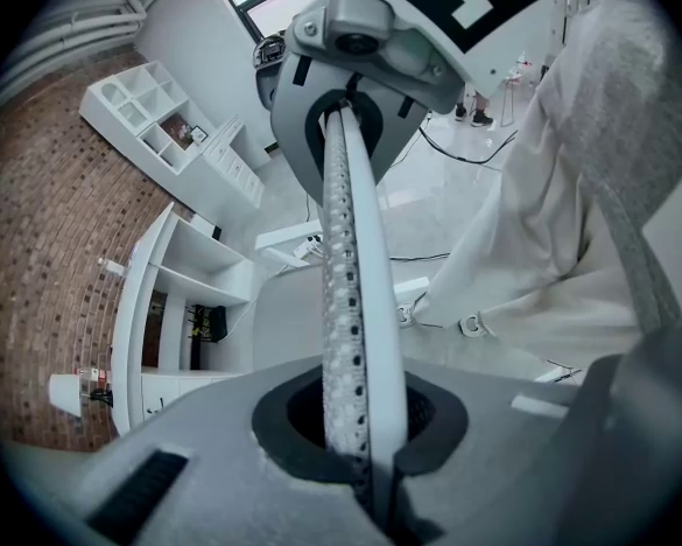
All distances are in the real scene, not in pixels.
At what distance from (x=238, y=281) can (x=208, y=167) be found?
98.0 cm

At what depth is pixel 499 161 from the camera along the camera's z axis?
88.8 centimetres

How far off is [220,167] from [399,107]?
5.704 feet

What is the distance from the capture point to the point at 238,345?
1.145 meters

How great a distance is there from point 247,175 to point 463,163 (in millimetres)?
1939

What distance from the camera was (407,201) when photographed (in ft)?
3.432

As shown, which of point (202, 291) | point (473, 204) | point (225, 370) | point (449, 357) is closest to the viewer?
point (449, 357)

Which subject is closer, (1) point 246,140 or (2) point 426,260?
(2) point 426,260

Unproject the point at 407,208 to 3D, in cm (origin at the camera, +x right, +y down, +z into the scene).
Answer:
(41.8, -41.1, 102.6)

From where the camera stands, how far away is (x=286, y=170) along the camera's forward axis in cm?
176.3

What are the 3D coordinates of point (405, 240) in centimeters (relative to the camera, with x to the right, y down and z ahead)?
(36.6, -18.3, 95.8)

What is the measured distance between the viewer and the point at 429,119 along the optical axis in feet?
4.269

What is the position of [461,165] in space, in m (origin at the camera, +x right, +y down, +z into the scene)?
(0.874, -0.792, 0.996)

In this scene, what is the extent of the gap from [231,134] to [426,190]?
1.897 meters

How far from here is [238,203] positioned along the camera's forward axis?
60.42 inches

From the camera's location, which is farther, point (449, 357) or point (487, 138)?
point (487, 138)

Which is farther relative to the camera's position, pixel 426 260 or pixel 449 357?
pixel 426 260

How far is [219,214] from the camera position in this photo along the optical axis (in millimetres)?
1592

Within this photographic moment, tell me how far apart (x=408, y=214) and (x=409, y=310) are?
1.972ft

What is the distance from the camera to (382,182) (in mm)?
1176

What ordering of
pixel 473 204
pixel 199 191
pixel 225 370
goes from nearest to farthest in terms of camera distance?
pixel 473 204 < pixel 225 370 < pixel 199 191

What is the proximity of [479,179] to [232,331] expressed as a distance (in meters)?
2.097

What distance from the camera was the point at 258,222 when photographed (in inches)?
61.47
